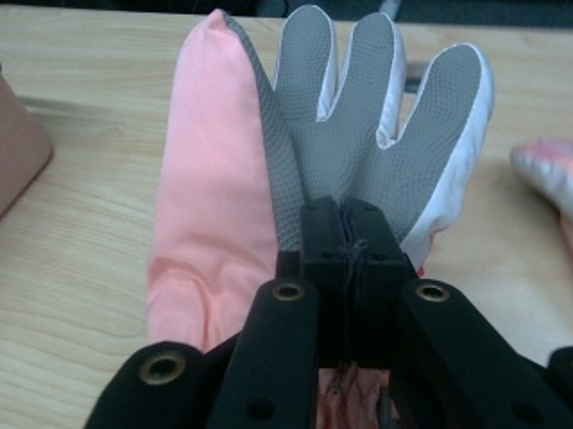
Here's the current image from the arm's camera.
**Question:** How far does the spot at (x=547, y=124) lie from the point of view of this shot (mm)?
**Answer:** 277 millimeters

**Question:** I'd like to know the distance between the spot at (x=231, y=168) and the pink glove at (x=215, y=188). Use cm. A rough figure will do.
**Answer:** 1 centimeter

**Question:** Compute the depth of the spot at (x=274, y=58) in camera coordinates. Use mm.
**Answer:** 364 millimeters

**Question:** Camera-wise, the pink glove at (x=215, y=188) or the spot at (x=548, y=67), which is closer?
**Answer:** the pink glove at (x=215, y=188)

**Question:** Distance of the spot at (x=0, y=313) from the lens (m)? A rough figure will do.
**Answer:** 0.24 meters

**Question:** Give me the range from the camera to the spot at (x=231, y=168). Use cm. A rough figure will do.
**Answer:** 13 centimeters

